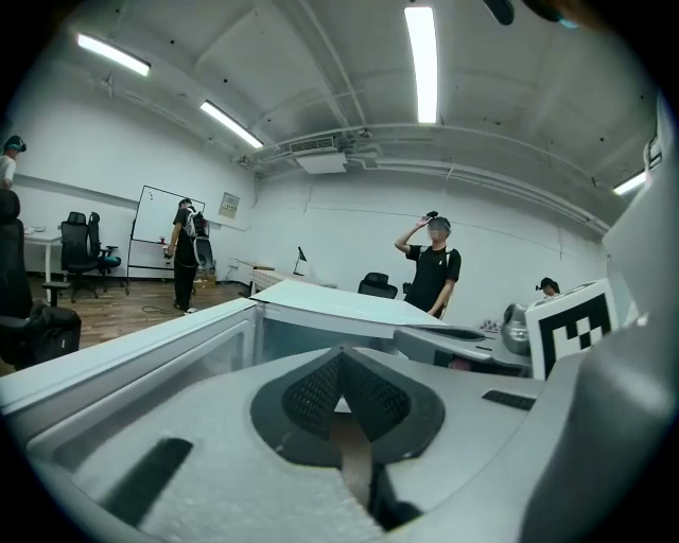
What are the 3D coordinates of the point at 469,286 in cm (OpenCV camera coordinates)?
(201.6, 26.7, 210.6)

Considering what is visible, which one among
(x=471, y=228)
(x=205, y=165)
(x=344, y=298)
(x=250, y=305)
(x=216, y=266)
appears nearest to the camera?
(x=250, y=305)

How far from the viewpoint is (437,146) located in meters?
2.058

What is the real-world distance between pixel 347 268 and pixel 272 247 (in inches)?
75.94

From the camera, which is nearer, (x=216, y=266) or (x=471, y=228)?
(x=471, y=228)

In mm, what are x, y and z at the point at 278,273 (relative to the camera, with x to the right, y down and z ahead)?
(-1269, 66, 3155)

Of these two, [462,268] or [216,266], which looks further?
[216,266]

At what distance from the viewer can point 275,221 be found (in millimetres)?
3577

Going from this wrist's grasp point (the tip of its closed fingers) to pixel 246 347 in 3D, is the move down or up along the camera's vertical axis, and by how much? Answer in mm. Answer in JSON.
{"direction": "down", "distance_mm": 78}

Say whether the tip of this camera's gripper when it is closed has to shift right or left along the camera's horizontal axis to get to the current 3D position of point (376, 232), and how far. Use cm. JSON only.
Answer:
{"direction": "right", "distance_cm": 61.0}

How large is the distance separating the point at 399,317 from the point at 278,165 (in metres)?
4.632

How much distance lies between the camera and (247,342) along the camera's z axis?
9.22 inches

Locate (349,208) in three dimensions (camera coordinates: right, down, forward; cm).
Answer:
(17.1, -116.3, 290.6)

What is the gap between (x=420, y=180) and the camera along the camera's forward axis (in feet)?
7.969

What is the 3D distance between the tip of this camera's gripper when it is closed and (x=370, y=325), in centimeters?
18.8

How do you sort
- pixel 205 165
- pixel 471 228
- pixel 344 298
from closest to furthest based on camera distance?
1. pixel 344 298
2. pixel 471 228
3. pixel 205 165

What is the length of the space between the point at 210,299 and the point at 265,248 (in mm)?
1702

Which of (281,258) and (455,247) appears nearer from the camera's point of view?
(455,247)

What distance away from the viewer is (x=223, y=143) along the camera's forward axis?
241.5 cm

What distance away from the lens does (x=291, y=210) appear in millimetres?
3420

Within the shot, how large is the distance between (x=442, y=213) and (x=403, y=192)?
761 millimetres

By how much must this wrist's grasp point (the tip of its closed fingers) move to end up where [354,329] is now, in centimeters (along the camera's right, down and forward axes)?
(1.9, 5.6, 17.4)

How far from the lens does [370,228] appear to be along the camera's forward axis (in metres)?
2.740

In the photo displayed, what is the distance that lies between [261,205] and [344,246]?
2.668m

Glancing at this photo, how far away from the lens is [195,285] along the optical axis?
260.3cm

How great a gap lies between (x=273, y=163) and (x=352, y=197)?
2464 mm

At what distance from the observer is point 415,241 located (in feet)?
8.053
